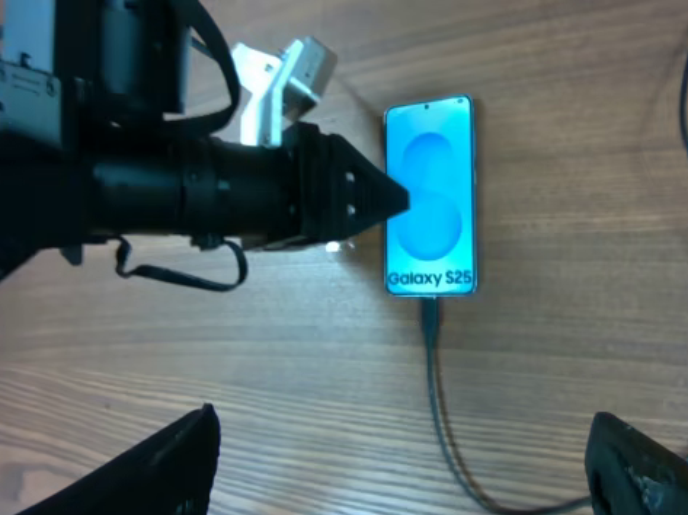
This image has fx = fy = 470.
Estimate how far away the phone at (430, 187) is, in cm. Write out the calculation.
Actual span ≈ 14.6 cm
Edges: (430, 101), (430, 296)
Span in pixels = 296 - 101 = 195 px
Distance = focal length * actual span / span in pixels = 470 * 14.6 / 195 = 35.2 cm
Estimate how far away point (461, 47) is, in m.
0.36
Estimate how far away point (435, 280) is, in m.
0.34
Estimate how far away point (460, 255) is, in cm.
33.6
